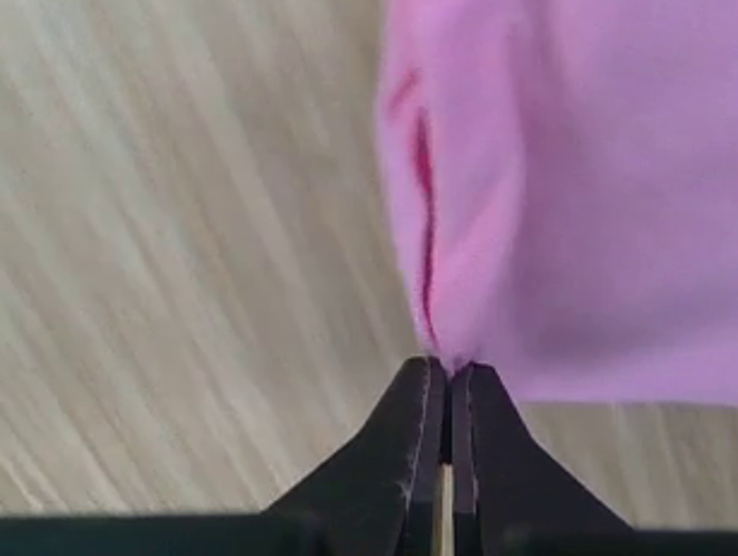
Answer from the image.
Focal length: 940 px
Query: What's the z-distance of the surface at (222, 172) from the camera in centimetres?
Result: I'd estimate 14.8 cm.
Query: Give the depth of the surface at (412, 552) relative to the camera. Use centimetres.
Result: About 7.5 cm from the camera.
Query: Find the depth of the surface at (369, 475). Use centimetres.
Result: Somewhere near 9.5 cm.
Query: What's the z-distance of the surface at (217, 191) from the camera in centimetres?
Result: About 14.9 cm.
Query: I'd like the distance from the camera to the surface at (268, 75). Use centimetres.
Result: About 13.9 cm.
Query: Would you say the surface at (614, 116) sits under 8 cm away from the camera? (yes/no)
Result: no
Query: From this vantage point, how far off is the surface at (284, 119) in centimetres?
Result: That's 14.3 cm.
